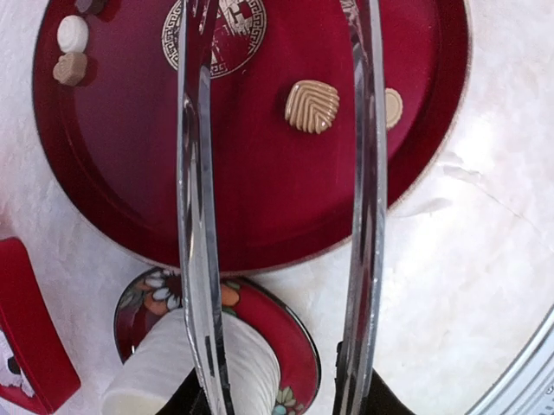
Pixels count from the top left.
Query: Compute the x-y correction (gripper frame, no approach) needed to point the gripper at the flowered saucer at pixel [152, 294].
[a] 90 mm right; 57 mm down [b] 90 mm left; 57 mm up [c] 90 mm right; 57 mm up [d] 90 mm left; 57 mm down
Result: [d] 90 mm left; 57 mm down
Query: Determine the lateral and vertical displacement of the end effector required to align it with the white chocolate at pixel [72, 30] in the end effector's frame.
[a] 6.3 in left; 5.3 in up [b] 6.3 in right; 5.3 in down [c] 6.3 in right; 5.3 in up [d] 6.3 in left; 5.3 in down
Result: [a] 6.3 in left; 5.3 in up
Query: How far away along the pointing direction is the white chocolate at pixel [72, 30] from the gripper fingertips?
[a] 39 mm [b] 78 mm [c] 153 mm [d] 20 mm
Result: [c] 153 mm
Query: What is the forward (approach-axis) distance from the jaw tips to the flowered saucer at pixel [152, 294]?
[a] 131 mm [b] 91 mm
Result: [b] 91 mm
